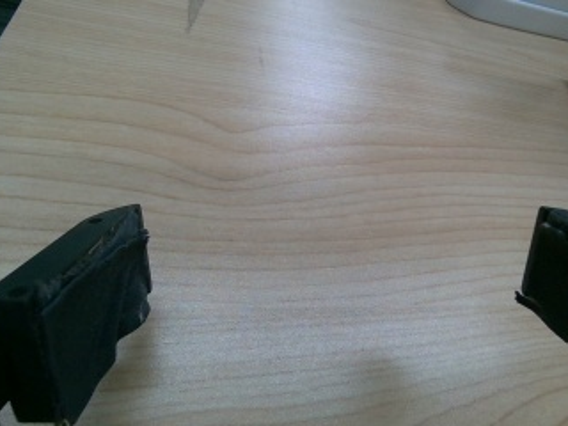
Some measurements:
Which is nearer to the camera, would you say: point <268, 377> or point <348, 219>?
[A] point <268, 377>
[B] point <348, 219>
A

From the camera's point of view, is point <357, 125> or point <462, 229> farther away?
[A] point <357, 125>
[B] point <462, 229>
A

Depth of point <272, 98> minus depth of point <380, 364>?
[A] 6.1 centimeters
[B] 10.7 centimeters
A

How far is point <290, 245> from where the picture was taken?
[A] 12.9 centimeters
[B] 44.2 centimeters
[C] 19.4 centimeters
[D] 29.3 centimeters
A

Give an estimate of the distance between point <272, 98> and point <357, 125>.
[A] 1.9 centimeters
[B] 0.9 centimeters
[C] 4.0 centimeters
C

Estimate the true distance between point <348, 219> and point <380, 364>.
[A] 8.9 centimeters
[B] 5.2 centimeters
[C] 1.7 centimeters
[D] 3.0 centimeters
B

